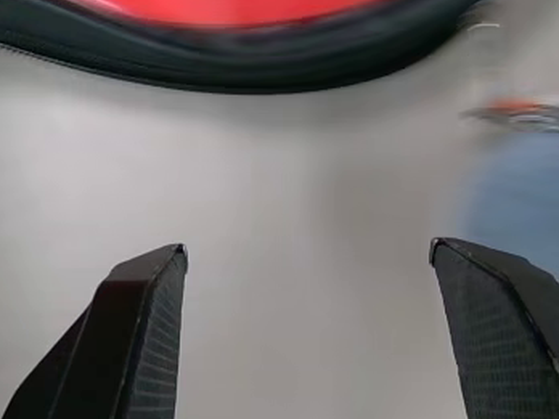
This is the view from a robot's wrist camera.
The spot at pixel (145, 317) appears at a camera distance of 74mm.
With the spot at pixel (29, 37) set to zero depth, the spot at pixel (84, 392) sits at -99mm.
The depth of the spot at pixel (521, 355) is 74mm.
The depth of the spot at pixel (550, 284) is 80mm.
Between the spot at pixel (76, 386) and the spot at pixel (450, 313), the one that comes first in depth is the spot at pixel (76, 386).
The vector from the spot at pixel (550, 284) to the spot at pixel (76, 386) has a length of 58mm.
